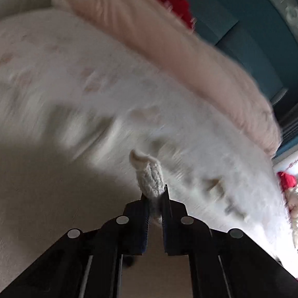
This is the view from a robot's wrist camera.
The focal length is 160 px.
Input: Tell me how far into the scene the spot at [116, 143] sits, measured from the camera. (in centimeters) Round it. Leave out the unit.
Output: 23
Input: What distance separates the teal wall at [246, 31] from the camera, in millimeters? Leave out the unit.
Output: 929
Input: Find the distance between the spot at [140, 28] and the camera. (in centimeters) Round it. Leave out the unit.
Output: 44
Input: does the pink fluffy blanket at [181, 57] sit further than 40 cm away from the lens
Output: Yes
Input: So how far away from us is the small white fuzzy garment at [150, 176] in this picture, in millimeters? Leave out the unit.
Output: 111
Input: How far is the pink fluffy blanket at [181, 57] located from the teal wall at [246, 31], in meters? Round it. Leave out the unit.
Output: 1.10
